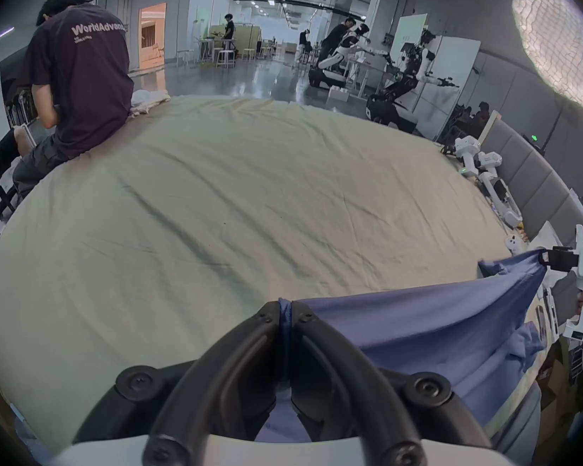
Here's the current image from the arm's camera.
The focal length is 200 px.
For point (x=137, y=285) and point (x=423, y=91), whose distance to the camera is larger?
Point (x=423, y=91)
For point (x=218, y=267) and point (x=317, y=119), whose distance to the camera is larger?
Point (x=317, y=119)
For point (x=376, y=152) and point (x=385, y=209), whose distance to the camera is larger?
Point (x=376, y=152)
What's the camera depth reading for point (x=312, y=124)?
60 centimetres
